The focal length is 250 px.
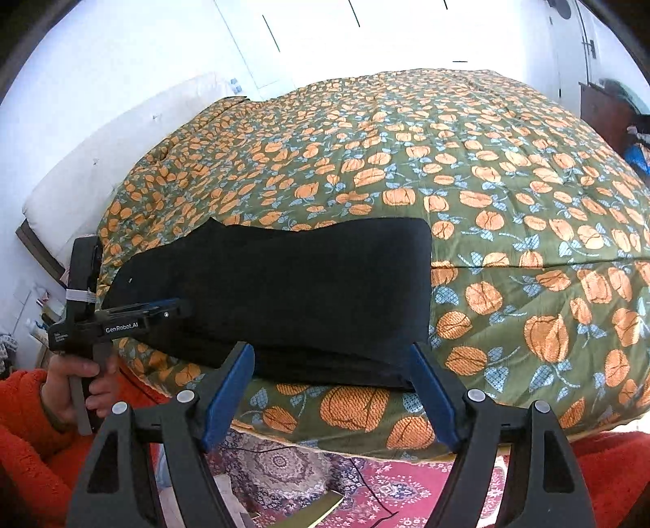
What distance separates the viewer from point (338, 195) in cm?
40.2

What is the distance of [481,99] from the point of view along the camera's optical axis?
1.833ft

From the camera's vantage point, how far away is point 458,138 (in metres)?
0.419

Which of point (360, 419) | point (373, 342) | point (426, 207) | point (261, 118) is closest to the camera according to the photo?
point (360, 419)

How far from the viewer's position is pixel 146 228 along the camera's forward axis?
67.5cm

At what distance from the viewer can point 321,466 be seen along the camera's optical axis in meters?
0.533

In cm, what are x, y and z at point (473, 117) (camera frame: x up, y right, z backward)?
(42.1, 37.7, -47.2)

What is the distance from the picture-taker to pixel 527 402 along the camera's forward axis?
0.405 feet

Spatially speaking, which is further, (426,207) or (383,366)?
(426,207)

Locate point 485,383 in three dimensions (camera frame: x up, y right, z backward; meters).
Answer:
(-0.076, 0.114, -0.145)

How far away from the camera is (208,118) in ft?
3.686

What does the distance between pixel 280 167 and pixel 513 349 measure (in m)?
0.608

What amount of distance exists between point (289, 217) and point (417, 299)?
0.271 metres

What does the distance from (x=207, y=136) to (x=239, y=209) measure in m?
0.913

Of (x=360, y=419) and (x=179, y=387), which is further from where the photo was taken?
(x=179, y=387)

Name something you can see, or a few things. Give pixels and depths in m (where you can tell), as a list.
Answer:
- red patterned rug (365, 479): 0.480 m
- quilt (487, 182): 0.306 m
- white headboard (101, 162)
- orange sleeve (32, 426)
- pants (284, 284)

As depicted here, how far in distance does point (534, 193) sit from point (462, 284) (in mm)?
221

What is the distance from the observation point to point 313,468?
535 mm
